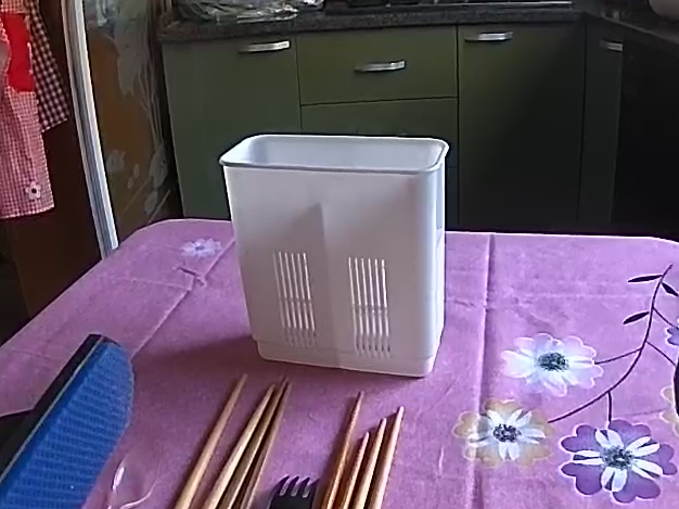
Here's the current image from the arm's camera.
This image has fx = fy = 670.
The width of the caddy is 14.3 cm.
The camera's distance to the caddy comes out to 42.9 cm.
